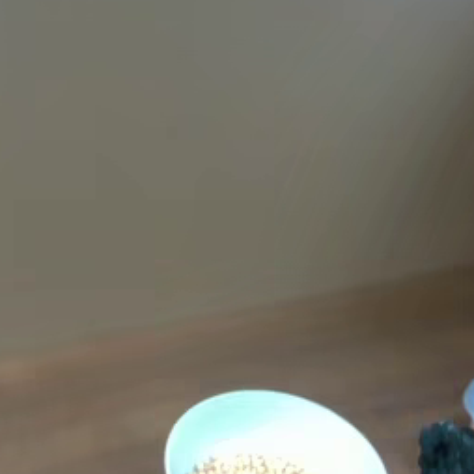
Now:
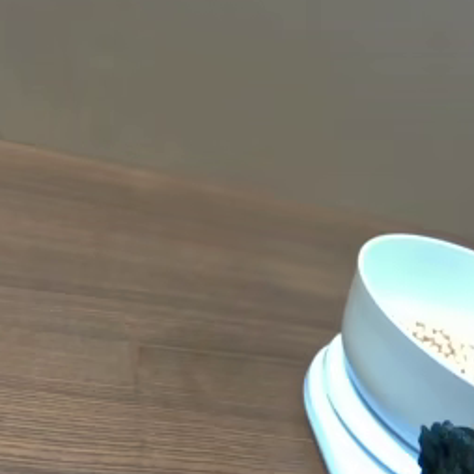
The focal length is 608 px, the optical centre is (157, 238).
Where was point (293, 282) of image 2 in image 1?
[152, 429]
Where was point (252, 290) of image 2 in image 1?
[119, 454]
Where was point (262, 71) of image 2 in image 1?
[75, 254]
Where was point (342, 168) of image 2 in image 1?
[170, 294]
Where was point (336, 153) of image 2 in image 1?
[161, 286]
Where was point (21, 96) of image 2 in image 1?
out of view
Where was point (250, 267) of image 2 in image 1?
[115, 430]
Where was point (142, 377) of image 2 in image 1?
out of view
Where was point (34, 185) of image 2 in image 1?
out of view
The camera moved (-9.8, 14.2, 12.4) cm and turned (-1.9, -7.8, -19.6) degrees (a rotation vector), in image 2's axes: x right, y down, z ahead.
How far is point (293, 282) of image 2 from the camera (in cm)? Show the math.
In image 1: (152, 429)
Lens distortion: small
Corrected for the turn = (152, 429) rotated by (1.9, 7.8, 19.6) degrees = (173, 409)
Parallax in y = 409 - 282 = 127 px
Pixels from centre = 409 - 238 = 171 px
Depth = (focal length × move down - pixels from centre × move ahead) / parallax = (608 × 14.2 - 171 × 12.4) / 127 = (8633.6 - 2120.4) / 127 = 6513.2 / 127 = 51.3 cm
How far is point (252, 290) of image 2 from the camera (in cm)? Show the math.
In image 1: (119, 454)
Lens distortion: small
Corrected for the turn = (119, 454) rotated by (1.9, 7.8, 19.6) degrees = (135, 420)
Parallax in y = 420 - 290 = 130 px
Pixels from centre = 420 - 238 = 182 px
Depth = (focal length × move down - pixels from centre × move ahead) / parallax = (608 × 14.2 - 182 × 12.4) / 130 = (8633.6 - 2256.8) / 130 = 6376.8 / 130 = 49.1 cm
